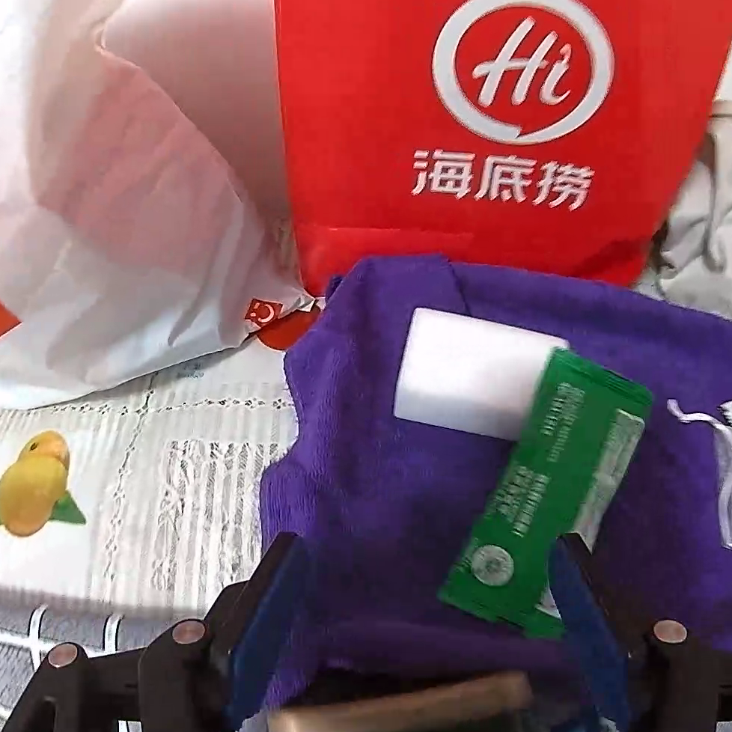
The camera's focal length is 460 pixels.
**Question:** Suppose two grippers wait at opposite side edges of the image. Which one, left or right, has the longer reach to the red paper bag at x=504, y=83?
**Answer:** Left.

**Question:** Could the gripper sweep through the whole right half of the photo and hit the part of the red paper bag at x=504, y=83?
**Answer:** Yes.

